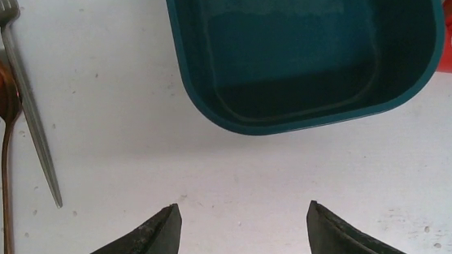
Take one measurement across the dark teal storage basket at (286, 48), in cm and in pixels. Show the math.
Actual span ≈ 16.3 cm
Edges: (176, 50), (441, 50)
Span in the image = 441 - 176 = 265 px
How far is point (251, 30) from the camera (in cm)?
26.3
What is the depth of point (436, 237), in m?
0.26
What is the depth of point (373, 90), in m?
0.25
